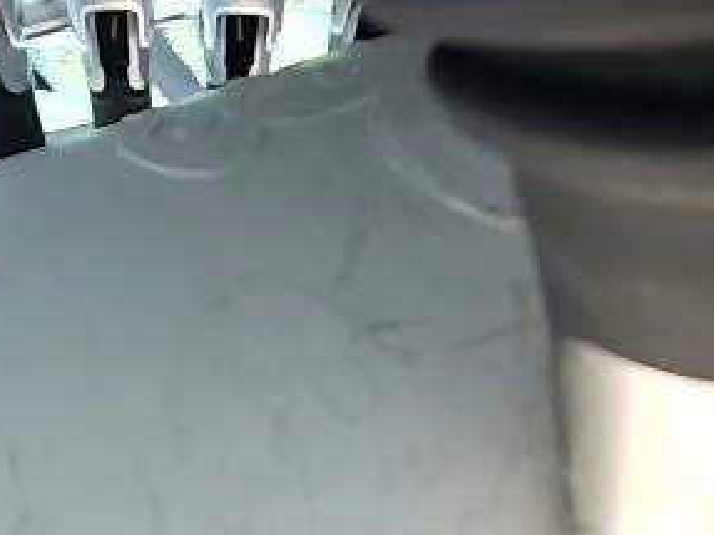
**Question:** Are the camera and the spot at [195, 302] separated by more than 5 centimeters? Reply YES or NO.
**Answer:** YES

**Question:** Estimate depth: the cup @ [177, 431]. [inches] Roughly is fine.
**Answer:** 3 inches.

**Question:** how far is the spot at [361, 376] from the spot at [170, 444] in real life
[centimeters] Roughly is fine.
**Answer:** Best guess: 2 centimeters.

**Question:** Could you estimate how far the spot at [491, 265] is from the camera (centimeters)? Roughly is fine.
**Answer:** Its depth is about 9 centimeters.

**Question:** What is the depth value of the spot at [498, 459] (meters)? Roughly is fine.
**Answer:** 0.08 meters or so.

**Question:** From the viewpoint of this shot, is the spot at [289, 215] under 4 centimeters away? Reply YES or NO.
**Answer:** NO

